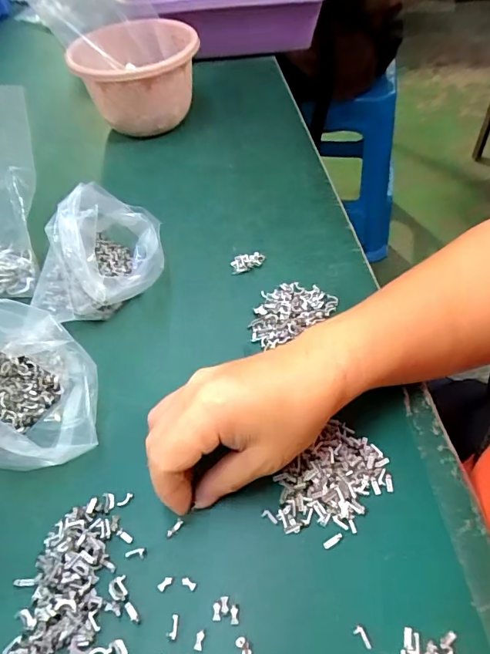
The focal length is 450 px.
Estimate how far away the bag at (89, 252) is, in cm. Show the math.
Edge pixels: (93, 182), (93, 320)
True span ~ 11.4 cm
Apparent span = 320 - 182 = 138 px
Distance from the camera = focal length * true span / apparent span = 450 * 11.4 / 138 = 37.2 cm
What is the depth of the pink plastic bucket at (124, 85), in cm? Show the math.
Edge pixels: (65, 50), (198, 50)
True span ~ 15.8 cm
Apparent span = 198 - 65 = 133 px
Distance from the camera = focal length * true span / apparent span = 450 * 15.8 / 133 = 53.5 cm
